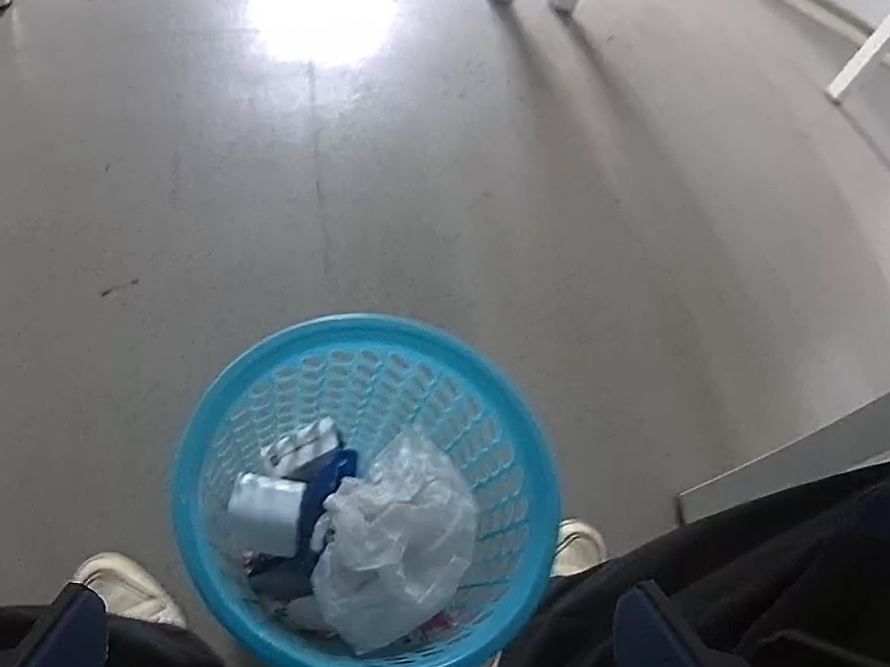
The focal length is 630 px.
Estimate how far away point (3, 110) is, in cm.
78.4
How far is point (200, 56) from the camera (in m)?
0.866
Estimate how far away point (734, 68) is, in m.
1.150
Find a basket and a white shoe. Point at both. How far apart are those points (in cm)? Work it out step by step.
Basket: at (370, 372), depth ≈ 52.5 cm
White shoe: at (131, 593), depth ≈ 55.2 cm
Gap in the image plane ≈ 30.3 cm
Depth gap = 55.2 − 52.5 = 2.7 cm
Straight-line distance = √(gap in the image plane² + depth gap²) = √(30.3² + 2.7²) = 30.4 cm
